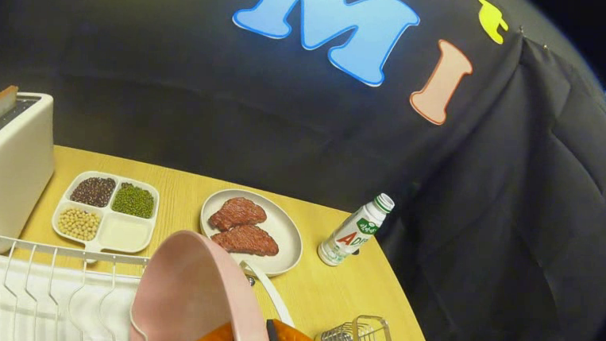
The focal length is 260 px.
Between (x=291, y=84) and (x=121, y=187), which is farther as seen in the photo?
(x=291, y=84)

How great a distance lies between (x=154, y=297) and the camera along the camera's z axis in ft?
0.60

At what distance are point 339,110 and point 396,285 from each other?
50.7 cm

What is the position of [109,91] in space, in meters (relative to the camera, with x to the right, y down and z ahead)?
(-0.346, -0.198, 0.372)

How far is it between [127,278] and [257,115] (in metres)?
0.42

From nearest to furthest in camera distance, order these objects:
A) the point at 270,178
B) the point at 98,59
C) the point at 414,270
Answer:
the point at 98,59 < the point at 270,178 < the point at 414,270

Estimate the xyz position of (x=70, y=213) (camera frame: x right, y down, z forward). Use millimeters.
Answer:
(-330, 51, 259)

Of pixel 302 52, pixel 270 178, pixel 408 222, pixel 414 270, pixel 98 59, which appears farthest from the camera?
pixel 408 222

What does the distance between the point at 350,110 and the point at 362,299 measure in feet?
1.55

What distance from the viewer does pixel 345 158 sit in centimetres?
67.1

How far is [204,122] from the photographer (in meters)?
0.49

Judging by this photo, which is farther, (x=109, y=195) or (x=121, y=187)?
(x=121, y=187)

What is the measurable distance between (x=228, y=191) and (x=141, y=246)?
0.22m

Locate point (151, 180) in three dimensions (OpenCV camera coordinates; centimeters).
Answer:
(-28.8, 1.2, 44.1)

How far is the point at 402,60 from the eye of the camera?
1.781 feet

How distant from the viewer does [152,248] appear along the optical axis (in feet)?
1.02

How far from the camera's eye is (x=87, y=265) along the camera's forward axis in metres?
0.22

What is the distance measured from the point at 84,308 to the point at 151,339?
0.10 metres

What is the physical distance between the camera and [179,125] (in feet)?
1.56

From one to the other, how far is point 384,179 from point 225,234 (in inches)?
21.30

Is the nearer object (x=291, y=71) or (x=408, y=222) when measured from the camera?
(x=291, y=71)

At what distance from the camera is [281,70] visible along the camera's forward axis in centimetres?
48.6

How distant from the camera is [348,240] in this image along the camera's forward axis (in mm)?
473
